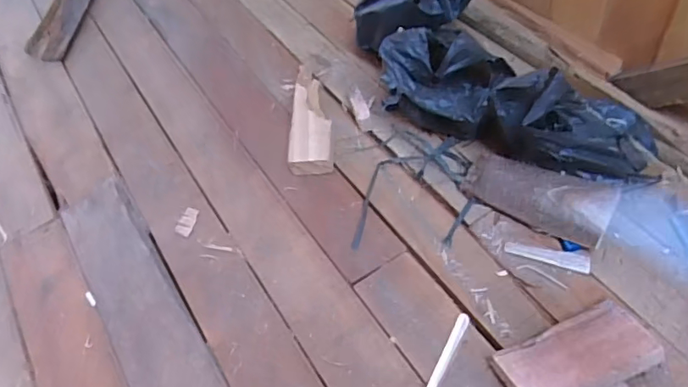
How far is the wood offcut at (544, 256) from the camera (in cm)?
62.2
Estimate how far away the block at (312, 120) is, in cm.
80.0
